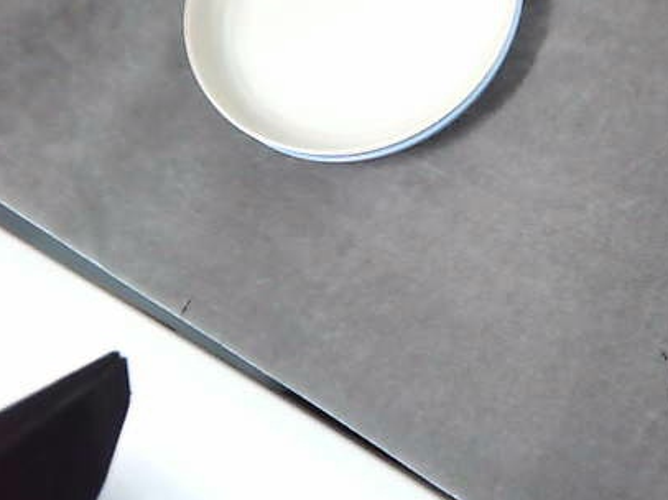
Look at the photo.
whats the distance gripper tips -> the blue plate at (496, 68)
roughly 0.299 meters

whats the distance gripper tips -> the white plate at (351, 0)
roughly 0.373 meters

